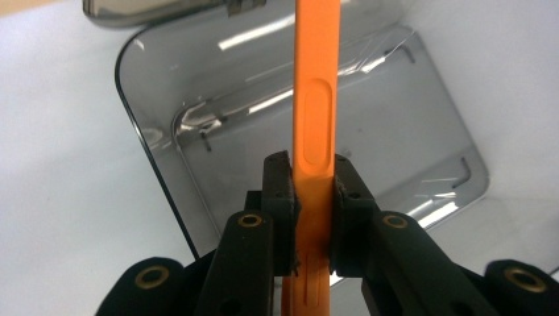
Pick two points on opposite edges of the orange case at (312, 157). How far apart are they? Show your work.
Physical size ≈ 1.3 cm
Endpoints: (292, 157), (333, 158)
Apparent size = √((333 − 292)² + (158 − 157)²) = 41 px
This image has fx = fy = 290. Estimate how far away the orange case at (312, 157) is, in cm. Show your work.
Depth = focal length × physical size / apparent size = 290 × 1.3 / 41 = 9.2 cm
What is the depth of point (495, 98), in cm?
25.6
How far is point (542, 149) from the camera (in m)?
0.26
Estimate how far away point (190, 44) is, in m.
0.21
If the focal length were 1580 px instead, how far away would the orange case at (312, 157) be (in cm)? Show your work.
Depth = focal length × physical size / apparent size = 1580 × 1.3 / 41 = 50.1 cm
